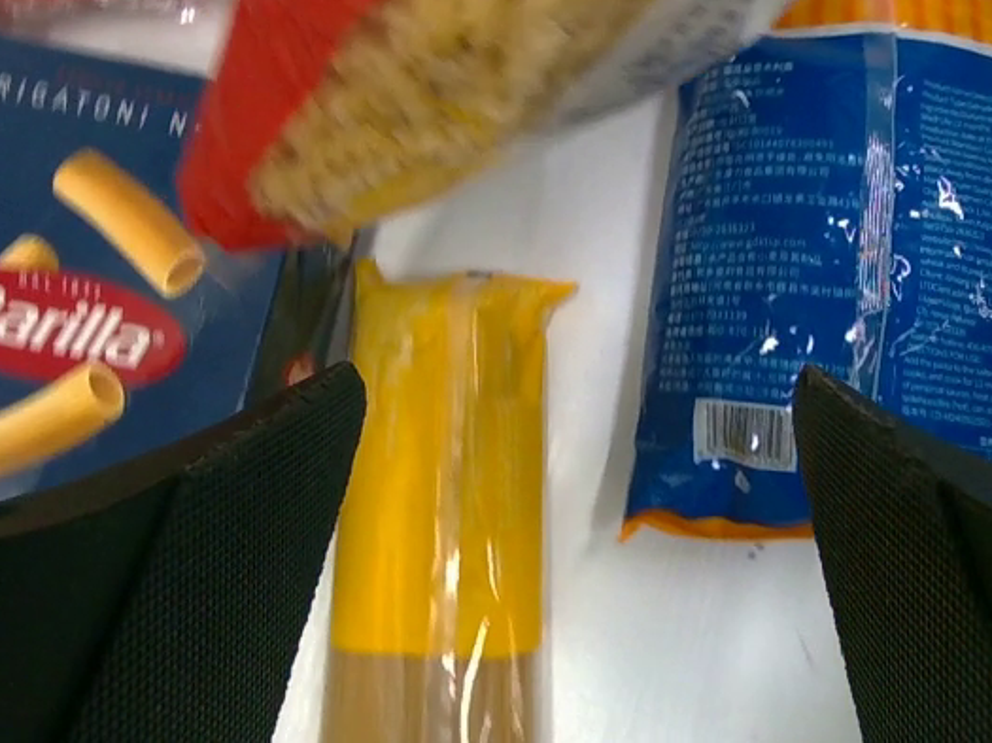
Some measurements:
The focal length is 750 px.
How far past the fingertips, in the pointing direction, is the blue-and-orange bag at (x=875, y=252) (inches)?
Answer:
4.1
What's the spacing between the jaw tips and the long yellow pack at (x=452, y=460) (inches)?
Answer:
5.6
Is the gripper's aim off the blue-and-orange bag at (x=875, y=252) by no more than 2in? True or false?
Answer:
false
